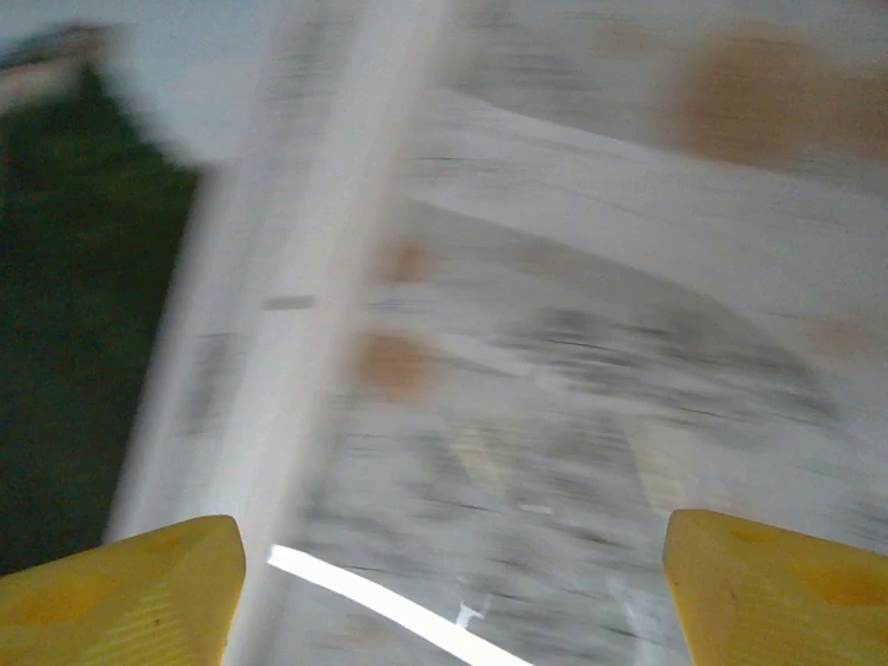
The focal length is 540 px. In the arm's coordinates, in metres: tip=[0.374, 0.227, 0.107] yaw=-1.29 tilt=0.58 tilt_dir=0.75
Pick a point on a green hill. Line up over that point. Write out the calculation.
Green hill: pixel (93, 200)
Spot straight below the gripper: (529, 457)
Offset right in the image ≈ -0.189 m
Offset up in the image ≈ 0.106 m
Image right, in the arm's axes = (cos(yaw), sin(yaw)) = (cos(-1.29), sin(-1.29)) = (0.277, -0.961)
Image up, in the arm's axes = (-sin(yaw), cos(yaw)) = (0.961, 0.277)
Move = offset right * image right + offset up * image up = -0.189 * (0.277, -0.961) + 0.106 * (0.961, 0.277) = (0.050, 0.211) m
New position = tip + move = (0.374, 0.227) + (0.050, 0.211) = (0.424, 0.438) m
Distance to move = sqrt(0.050^2 + 0.211^2) = 0.217 m
Lined up before moving (within 0.02 m)? 0.217 >= 0.02, so no
